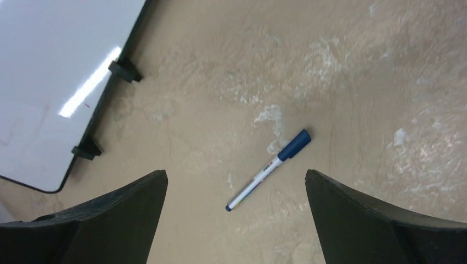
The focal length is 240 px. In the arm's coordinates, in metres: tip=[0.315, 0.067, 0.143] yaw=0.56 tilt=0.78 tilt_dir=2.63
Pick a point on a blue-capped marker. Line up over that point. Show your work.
Blue-capped marker: pixel (302, 139)
Going straight down, the gripper lands at: (284, 144)
Offset right in the image: about 0.020 m
Offset up in the image: about 0.007 m
Image right, in the arm's axes = (cos(yaw), sin(yaw)) = (cos(0.56), sin(0.56)) = (0.847, 0.531)
Image up, in the arm's axes = (-sin(yaw), cos(yaw)) = (-0.531, 0.847)
Move = offset right * image right + offset up * image up = 0.020 * (0.847, 0.531) + 0.007 * (-0.531, 0.847) = (0.013, 0.017) m
Goal = tip + move = (0.315, 0.067) + (0.013, 0.017) = (0.328, 0.084) m
Distance to move = sqrt(0.013^2 + 0.017^2) = 0.021 m
Lined up to begin with (within 0.02 m)? 0.021 >= 0.02, so no
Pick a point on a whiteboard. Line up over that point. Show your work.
Whiteboard: pixel (64, 38)
Going straight down, the gripper lands at: (284, 144)
Offset right in the image: about -0.243 m
Offset up in the image: about 0.121 m
Image right, in the arm's axes = (cos(yaw), sin(yaw)) = (cos(0.56), sin(0.56)) = (0.847, 0.531)
Image up, in the arm's axes = (-sin(yaw), cos(yaw)) = (-0.531, 0.847)
Move = offset right * image right + offset up * image up = -0.243 * (0.847, 0.531) + 0.121 * (-0.531, 0.847) = (-0.270, -0.027) m
Goal = tip + move = (0.315, 0.067) + (-0.270, -0.027) = (0.045, 0.040) m
Distance to move = sqrt((-0.270)^2 + (-0.027)^2) = 0.271 m
Lined up to begin with (within 0.02 m)? 0.271 >= 0.02, so no
